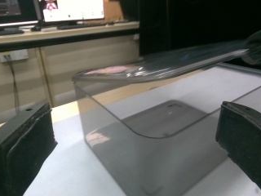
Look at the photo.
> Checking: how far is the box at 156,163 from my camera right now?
0.14m.
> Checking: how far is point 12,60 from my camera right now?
1.11m.
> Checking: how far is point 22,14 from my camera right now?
1.35m.
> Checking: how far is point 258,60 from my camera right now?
0.16m.
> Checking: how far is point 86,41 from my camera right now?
1.44m.
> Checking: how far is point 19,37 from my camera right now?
1.07m.
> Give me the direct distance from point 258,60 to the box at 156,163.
0.13m.
